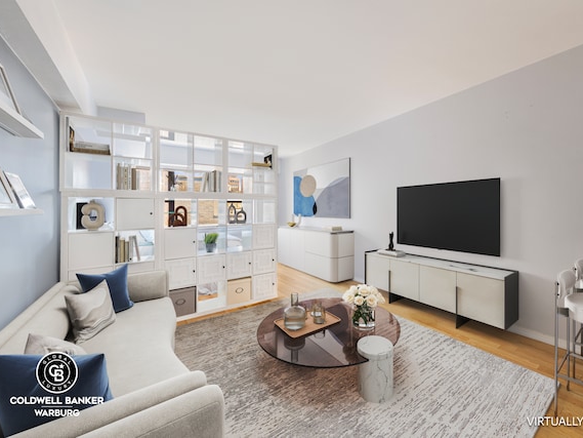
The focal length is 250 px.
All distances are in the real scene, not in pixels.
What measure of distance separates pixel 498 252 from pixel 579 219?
709mm

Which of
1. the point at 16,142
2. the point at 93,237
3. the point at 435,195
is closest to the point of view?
the point at 16,142

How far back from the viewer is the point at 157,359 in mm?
1593

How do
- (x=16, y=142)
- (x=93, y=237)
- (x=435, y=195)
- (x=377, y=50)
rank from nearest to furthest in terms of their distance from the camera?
(x=16, y=142), (x=377, y=50), (x=93, y=237), (x=435, y=195)

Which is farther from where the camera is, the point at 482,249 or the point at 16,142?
the point at 482,249

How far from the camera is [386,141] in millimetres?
3922

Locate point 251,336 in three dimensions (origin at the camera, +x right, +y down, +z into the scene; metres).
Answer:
(-0.40, 1.22, 2.66)

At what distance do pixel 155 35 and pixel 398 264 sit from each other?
353cm

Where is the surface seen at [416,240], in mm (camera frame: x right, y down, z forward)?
(1779, 305, 3497)

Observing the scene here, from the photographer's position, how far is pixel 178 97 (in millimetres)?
3276

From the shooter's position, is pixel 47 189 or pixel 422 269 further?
pixel 422 269

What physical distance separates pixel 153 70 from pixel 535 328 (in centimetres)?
468

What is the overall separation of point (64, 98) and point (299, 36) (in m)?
2.18

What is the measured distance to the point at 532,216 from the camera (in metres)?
2.44

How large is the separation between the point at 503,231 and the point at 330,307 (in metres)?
2.06

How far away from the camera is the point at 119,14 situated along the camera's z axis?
1932mm

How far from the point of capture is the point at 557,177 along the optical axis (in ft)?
7.44

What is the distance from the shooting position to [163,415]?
92cm

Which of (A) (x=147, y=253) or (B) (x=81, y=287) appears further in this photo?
(A) (x=147, y=253)

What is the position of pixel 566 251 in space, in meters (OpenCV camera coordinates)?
(2.57, 0.31, 2.23)

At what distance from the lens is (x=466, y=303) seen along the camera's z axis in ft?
8.64

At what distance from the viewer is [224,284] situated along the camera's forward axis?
3.39 meters

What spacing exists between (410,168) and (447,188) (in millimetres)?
640
